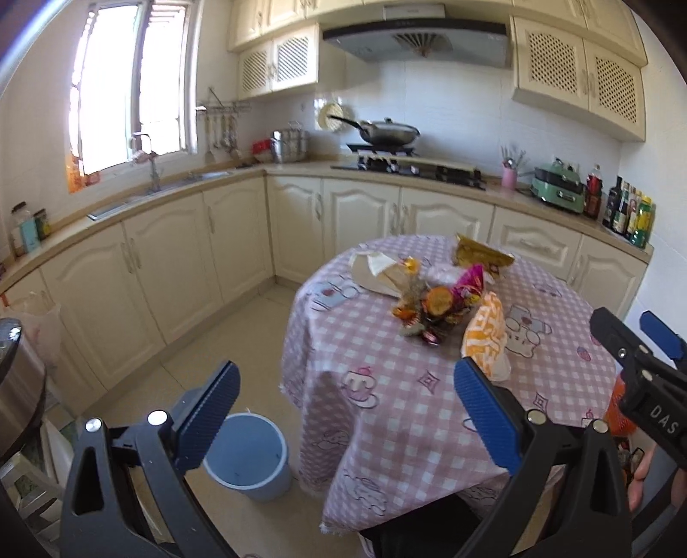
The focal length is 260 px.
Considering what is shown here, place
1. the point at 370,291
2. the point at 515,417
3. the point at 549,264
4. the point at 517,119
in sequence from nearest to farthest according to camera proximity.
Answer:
the point at 515,417 → the point at 370,291 → the point at 549,264 → the point at 517,119

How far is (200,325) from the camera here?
1291 millimetres

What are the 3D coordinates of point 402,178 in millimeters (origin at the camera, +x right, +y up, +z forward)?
(238, 457, 1040)

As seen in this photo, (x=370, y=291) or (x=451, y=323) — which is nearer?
(x=451, y=323)

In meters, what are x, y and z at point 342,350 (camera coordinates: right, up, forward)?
(-0.004, -0.077, 0.314)

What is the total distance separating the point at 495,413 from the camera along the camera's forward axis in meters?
0.08

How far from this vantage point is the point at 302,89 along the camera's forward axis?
1.42 m

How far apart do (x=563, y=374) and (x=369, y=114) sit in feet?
5.74

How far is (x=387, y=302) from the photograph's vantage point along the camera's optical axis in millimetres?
402

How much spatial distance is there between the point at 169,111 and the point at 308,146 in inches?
42.99

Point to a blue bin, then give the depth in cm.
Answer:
(247, 457), 70.7 cm

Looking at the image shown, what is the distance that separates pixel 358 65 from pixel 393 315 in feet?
5.88

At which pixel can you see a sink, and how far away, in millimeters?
[159,193], 938 millimeters

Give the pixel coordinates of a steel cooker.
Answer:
(17, 386)

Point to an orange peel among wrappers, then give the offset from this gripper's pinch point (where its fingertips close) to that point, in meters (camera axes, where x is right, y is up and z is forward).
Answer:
(438,301), offset (0.130, 0.015, 0.223)

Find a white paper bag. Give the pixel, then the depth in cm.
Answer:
[378, 271], 37.6 cm

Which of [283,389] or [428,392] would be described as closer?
[428,392]

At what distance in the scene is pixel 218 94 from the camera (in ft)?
4.51

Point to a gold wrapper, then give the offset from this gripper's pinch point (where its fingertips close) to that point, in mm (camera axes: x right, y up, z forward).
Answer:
(481, 256), offset (248, 91, 307)

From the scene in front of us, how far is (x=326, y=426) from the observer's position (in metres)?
0.37

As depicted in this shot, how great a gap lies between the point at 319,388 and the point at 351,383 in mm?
72

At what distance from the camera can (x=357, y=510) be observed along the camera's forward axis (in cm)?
26.2

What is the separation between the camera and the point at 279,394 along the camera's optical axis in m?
1.04
